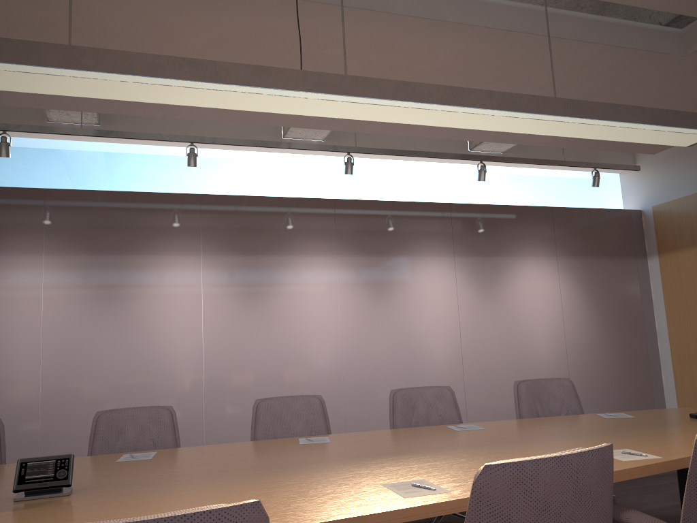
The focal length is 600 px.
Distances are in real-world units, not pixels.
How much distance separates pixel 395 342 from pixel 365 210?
1.62 meters

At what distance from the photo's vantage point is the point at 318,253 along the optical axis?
703 centimetres

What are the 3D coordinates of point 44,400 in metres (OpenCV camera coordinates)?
(-2.96, 1.36, 5.88)

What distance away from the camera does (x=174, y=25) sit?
340cm

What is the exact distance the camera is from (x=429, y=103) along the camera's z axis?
3011mm

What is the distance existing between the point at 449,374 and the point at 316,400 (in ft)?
11.9

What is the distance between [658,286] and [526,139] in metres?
4.17

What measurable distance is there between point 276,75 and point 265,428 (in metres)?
2.25

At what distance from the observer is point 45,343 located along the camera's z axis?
5.96 meters

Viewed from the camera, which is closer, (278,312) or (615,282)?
(278,312)

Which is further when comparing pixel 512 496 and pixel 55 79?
pixel 55 79

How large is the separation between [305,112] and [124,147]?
179 inches

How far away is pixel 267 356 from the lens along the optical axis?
665cm

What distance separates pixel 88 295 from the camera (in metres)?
6.16

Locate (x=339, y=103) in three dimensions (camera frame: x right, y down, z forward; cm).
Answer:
(-4, -75, 288)

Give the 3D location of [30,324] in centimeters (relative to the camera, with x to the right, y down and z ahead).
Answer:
(-313, 62, 595)

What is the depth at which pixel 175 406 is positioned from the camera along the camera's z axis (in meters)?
6.27

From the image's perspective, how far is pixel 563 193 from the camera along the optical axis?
8739mm

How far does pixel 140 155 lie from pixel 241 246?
1.57m

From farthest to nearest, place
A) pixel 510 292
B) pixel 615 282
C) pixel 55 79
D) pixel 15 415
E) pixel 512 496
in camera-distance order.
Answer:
pixel 615 282 > pixel 510 292 > pixel 15 415 > pixel 55 79 > pixel 512 496

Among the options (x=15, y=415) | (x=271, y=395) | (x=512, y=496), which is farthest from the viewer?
(x=271, y=395)

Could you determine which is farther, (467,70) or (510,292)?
(510,292)

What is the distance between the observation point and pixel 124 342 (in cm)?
620
